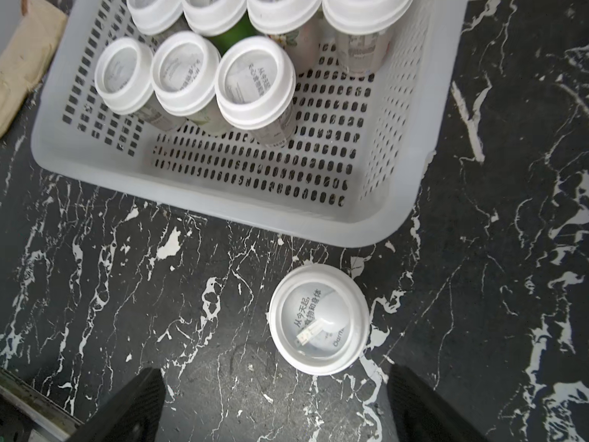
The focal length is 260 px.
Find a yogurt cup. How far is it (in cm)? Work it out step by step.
Position in the image: (255, 75)
Edge pixels: (216, 92), (293, 92)
Size in pixels = 293 − 216 = 77 px
True size ≈ 6.7 cm
Distance from the camera = focal length × true size ÷ size in pixels = 260 × 6.7 ÷ 77 = 22.6 cm
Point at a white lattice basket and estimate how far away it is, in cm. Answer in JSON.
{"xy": [331, 189], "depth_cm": 26.2}
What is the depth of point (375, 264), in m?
0.244
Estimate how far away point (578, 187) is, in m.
0.210
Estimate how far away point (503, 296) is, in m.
0.212
